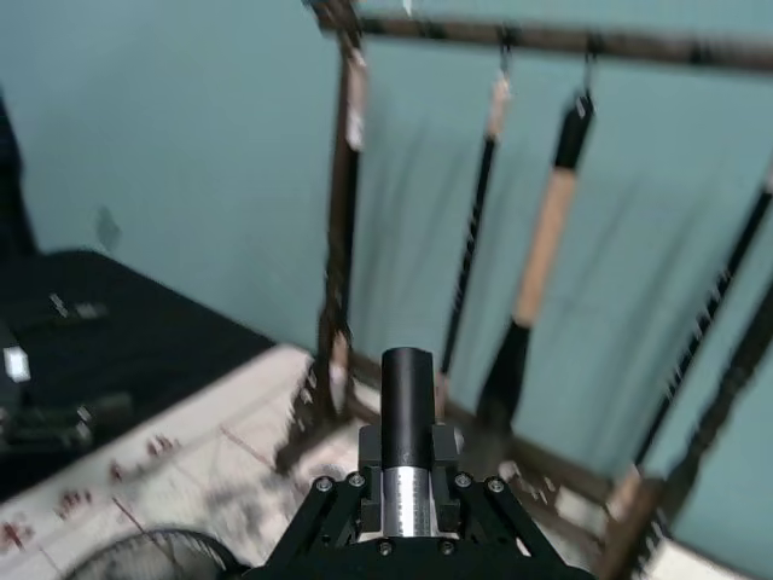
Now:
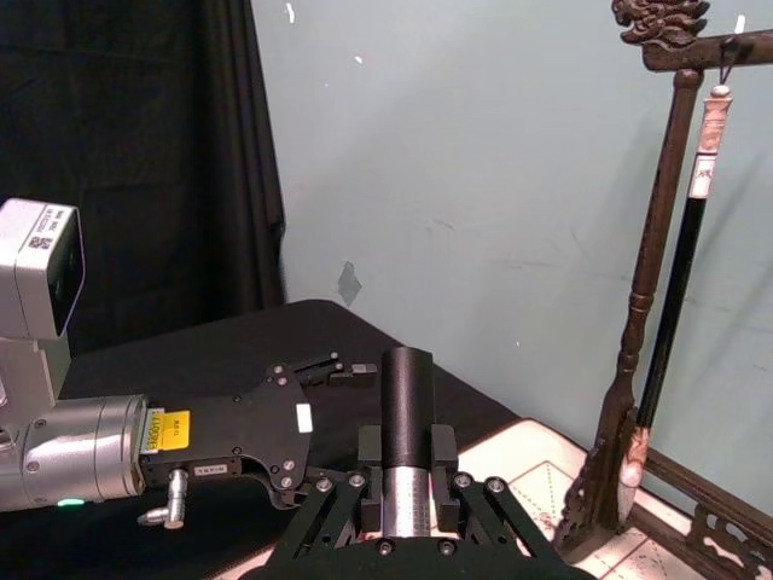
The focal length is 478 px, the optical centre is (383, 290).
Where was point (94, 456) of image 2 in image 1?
out of view
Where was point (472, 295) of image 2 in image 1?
[229, 235]
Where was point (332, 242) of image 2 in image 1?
[82, 183]
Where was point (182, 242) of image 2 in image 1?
out of view
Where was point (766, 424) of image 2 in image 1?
[443, 323]
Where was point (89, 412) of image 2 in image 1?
out of view
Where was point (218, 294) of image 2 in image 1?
out of view
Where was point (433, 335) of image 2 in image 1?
[194, 276]
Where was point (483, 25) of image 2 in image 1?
out of view
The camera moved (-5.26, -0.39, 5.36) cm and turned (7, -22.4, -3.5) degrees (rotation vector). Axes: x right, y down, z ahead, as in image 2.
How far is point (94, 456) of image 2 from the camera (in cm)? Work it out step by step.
Match in image 1: out of view, so can't triangulate
Depth by eye ≈ 24.9 cm
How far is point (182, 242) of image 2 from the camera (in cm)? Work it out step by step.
Match in image 1: out of view, so can't triangulate
Depth by eye ≈ 83.2 cm
